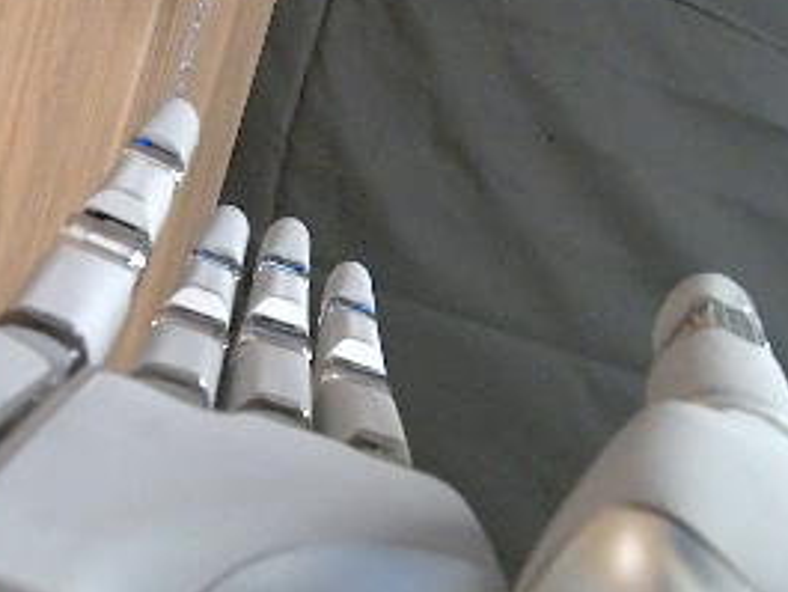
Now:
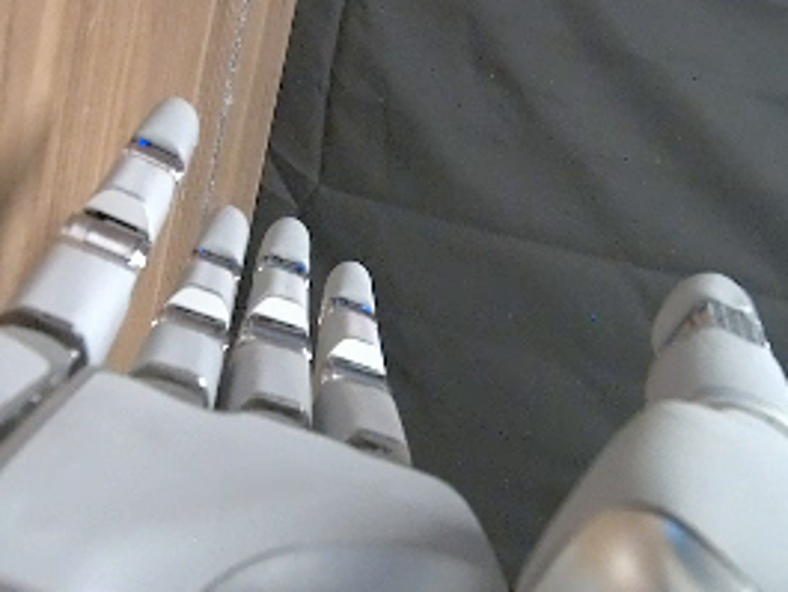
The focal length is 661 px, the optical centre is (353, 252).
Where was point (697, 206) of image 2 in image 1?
[650, 303]
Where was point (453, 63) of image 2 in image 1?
[413, 140]
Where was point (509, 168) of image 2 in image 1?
[463, 249]
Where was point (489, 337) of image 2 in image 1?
[432, 421]
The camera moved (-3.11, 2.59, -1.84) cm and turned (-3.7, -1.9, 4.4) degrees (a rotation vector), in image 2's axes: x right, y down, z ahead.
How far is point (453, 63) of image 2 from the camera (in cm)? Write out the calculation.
Same point in image 1: (413, 140)
Lens distortion: small, but non-square pixels can throw off triangulation
Depth by eye ~ 69.8 cm
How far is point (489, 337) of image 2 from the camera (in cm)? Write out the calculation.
Same point in image 1: (432, 421)
Lens distortion: small, but non-square pixels can throw off triangulation
Depth by eye ~ 72.9 cm
